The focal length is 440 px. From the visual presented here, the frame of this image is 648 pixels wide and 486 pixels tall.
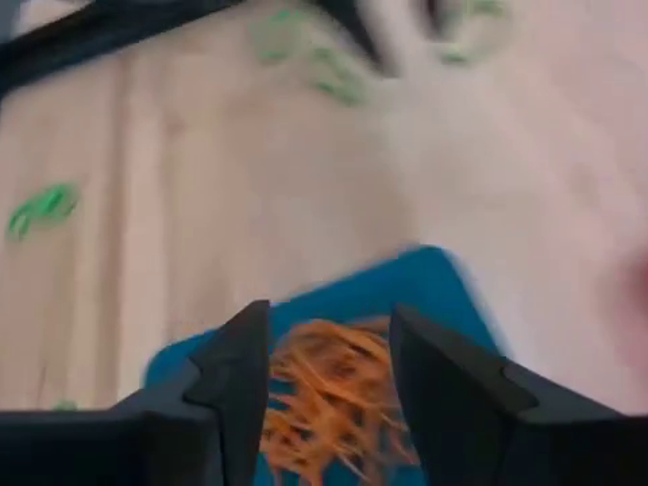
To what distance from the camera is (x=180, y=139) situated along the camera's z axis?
409 millimetres

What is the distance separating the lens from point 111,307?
0.34 metres

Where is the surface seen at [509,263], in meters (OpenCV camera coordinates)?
(0.119, 0.014, 0.292)

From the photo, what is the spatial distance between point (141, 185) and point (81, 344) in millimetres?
149

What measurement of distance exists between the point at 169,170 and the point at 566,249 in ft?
1.05

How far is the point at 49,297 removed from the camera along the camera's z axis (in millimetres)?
364

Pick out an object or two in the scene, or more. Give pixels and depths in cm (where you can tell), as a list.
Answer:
- orange rubber bands (323, 385)
- blue basket (400, 292): 26.3 cm

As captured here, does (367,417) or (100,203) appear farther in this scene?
(100,203)

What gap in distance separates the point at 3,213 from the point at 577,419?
0.52 metres

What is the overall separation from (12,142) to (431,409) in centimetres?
55.7

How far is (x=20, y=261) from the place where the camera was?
1.281 feet

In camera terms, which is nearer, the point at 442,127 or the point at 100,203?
the point at 442,127

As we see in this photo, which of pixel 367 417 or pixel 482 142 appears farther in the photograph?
pixel 482 142

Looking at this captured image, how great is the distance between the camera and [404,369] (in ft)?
0.31

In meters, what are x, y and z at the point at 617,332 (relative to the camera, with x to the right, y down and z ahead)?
(0.167, 0.051, 0.262)

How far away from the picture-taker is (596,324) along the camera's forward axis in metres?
0.27

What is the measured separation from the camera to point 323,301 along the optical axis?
0.823 ft

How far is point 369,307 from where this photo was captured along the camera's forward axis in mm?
267
